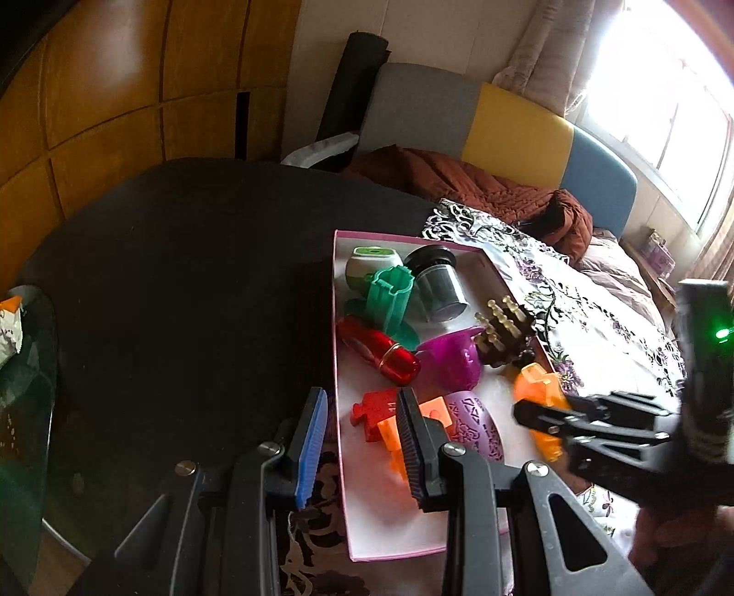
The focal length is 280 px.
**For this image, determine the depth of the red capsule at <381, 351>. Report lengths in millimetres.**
approximately 205 mm

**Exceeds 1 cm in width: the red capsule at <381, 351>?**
yes

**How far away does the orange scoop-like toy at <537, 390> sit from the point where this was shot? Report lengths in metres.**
approximately 0.16 m

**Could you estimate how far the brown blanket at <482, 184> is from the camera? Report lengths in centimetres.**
approximately 73 cm

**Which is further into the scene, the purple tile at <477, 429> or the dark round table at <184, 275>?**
the dark round table

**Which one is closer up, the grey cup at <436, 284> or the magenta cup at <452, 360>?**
the magenta cup

